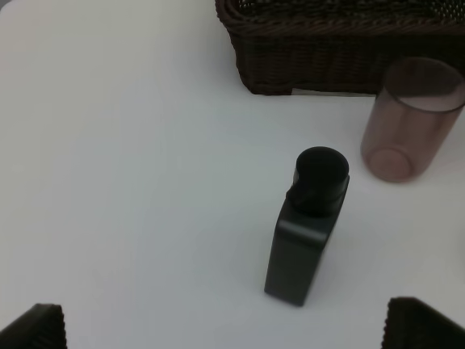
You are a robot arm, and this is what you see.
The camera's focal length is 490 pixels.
Assuming grippers parked at each side edge of the image and the closer one picks things up, will the left gripper pick up the cup seen at (413, 121)? -> No
To set a cup at the far right of the pair in the image, next to which object should it go, the cup seen at (413, 121) or the dark green pump bottle seen at (307, 226)? -> The cup
